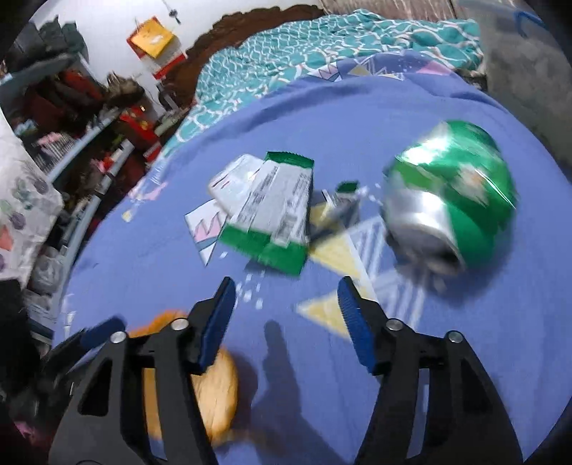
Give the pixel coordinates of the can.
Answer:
(450, 197)

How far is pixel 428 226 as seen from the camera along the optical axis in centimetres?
8.3

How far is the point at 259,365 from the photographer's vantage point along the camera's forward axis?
0.126 metres

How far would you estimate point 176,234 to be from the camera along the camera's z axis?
26.3 centimetres

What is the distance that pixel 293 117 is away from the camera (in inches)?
12.95

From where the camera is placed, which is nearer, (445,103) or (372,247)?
(372,247)

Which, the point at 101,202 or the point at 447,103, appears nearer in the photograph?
the point at 447,103

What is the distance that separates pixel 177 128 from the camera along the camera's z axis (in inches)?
62.06

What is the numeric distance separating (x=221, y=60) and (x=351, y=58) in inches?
63.28

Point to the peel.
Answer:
(218, 378)

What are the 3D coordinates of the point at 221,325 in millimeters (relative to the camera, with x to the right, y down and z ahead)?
(-29, 42, 89)

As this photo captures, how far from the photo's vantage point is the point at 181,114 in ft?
5.200

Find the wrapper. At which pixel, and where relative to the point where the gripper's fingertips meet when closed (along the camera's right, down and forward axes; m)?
(272, 211), offset (-0.011, -0.051, 0.038)

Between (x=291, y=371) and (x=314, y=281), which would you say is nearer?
(x=291, y=371)

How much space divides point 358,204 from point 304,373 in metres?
0.131

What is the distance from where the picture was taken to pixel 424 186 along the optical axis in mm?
91

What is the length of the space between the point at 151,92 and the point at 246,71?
1.274 metres

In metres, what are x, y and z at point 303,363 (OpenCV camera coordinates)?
(0.011, 0.080, 0.116)

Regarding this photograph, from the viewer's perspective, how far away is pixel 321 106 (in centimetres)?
31.4

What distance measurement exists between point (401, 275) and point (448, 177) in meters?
0.066
